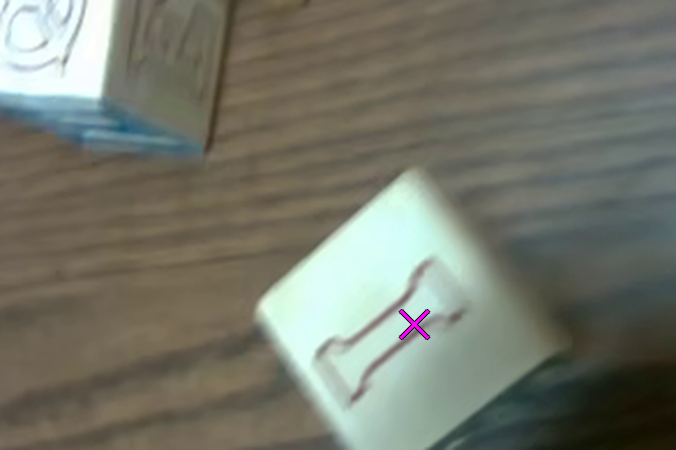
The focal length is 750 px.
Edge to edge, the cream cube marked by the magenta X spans 3.0 centimeters.
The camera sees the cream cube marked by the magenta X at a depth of 9.5 centimeters.
